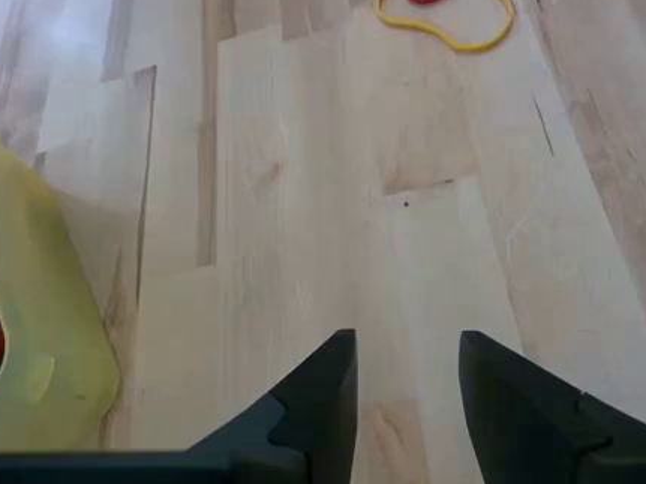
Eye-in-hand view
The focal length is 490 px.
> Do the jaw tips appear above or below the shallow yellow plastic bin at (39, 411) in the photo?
The jaw tips appear above the shallow yellow plastic bin at (39, 411) in the photo.
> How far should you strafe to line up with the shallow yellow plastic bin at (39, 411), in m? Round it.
Should be 0.13 metres left.
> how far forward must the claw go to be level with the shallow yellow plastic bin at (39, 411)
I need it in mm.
Around 56 millimetres forward.
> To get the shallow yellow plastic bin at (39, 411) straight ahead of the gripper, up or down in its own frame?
Move the gripper down.
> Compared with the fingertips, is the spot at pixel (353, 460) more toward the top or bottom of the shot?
The spot at pixel (353, 460) is closer to the bottom edge than the fingertips.
